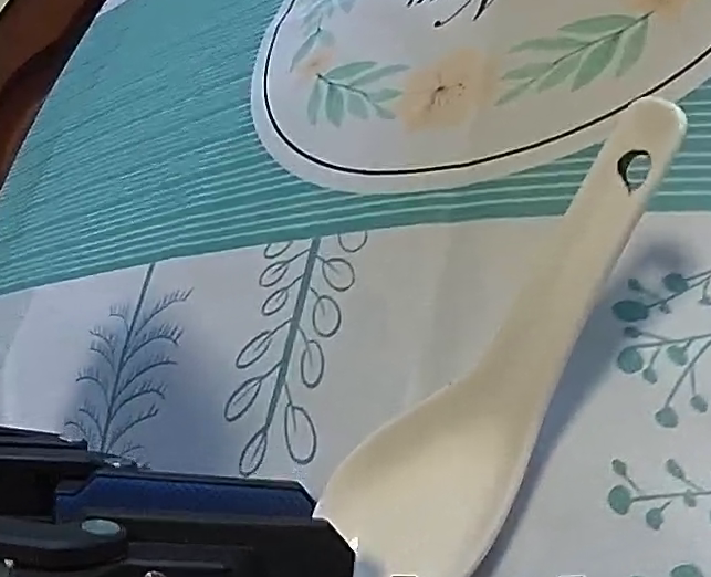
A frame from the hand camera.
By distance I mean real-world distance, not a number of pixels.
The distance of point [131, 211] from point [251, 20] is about 0.11 m.
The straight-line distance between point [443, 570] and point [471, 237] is 0.09 m.
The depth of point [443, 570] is 0.13 m.
